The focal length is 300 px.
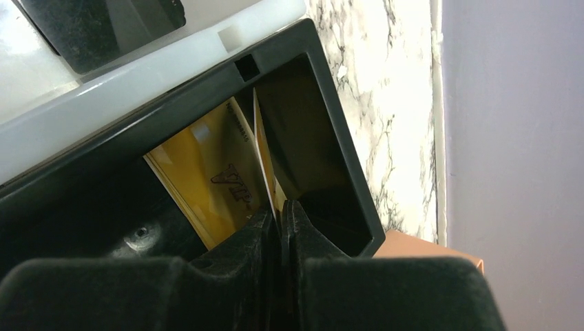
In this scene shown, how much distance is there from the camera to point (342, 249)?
0.513 ft

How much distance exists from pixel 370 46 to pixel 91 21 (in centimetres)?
20.0

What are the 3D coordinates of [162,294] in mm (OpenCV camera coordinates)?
(-14, 13, 32)

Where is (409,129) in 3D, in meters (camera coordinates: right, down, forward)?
(0.120, -0.040, 0.310)

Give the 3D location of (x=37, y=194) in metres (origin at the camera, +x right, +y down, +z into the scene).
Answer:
(-0.059, 0.006, 0.067)

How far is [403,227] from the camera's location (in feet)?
1.090

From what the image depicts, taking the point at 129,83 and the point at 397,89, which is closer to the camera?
the point at 129,83

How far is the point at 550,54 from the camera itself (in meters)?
0.273

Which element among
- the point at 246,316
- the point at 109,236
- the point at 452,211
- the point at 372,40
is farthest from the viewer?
the point at 452,211

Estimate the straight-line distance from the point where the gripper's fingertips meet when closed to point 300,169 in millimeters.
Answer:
26

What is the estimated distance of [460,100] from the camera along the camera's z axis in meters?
0.350

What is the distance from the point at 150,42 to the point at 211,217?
0.095 meters

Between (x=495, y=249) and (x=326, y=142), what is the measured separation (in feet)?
1.198

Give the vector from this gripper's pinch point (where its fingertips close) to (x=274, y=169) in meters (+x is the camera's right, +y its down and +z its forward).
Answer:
(-0.005, -0.017, 0.034)

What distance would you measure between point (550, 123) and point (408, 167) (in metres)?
0.141

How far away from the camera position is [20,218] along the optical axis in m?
0.066

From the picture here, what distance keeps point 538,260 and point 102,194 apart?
43.7 centimetres

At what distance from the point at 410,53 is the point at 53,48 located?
28.1 cm

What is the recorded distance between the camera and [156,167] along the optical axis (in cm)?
14.8

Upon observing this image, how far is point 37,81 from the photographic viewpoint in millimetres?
122

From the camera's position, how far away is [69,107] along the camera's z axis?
0.227ft

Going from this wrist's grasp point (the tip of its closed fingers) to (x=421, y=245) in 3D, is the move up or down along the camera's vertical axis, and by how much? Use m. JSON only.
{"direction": "down", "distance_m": 0.055}

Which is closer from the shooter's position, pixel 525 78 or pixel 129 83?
pixel 129 83

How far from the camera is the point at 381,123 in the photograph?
27.6 cm

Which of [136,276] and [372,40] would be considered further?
[372,40]

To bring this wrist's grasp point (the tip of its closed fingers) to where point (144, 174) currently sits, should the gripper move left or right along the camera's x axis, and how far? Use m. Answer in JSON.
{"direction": "left", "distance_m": 0.068}

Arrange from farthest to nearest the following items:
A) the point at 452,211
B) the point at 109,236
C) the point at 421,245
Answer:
the point at 452,211 > the point at 421,245 > the point at 109,236
